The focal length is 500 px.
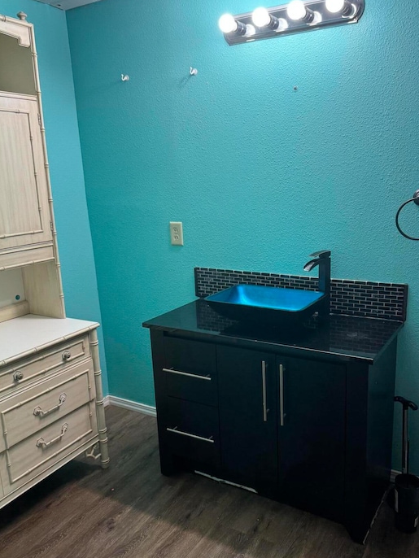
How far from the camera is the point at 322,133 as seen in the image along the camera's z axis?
210 centimetres

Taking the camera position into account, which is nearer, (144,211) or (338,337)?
(338,337)

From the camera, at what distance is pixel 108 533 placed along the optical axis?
6.53 ft

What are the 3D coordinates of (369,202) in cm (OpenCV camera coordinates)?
(65, -31, 205)

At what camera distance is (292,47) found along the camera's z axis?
2.10m

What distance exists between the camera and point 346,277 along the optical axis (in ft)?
7.06

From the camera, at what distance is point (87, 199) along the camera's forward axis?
2.86 meters

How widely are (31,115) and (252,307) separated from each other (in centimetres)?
124

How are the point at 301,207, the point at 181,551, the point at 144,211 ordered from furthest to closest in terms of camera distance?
the point at 144,211 > the point at 301,207 > the point at 181,551

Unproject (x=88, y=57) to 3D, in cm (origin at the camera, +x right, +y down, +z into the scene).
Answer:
(-62, -114, 267)

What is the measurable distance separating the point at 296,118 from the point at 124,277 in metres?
1.27

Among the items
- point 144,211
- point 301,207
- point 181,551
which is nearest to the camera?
point 181,551

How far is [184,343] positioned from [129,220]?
91 cm

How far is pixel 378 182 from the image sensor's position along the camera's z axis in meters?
2.01

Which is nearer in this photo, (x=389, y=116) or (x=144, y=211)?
(x=389, y=116)

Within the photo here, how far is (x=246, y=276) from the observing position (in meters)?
2.41

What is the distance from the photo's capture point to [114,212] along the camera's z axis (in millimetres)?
2775

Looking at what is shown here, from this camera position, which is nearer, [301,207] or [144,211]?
[301,207]

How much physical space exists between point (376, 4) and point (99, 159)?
1.53 metres

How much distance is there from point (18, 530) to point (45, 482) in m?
0.32

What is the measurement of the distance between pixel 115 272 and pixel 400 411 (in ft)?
5.41

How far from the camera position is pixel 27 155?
7.16 feet

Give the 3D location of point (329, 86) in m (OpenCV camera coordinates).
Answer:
(0.48, -0.78, 2.05)
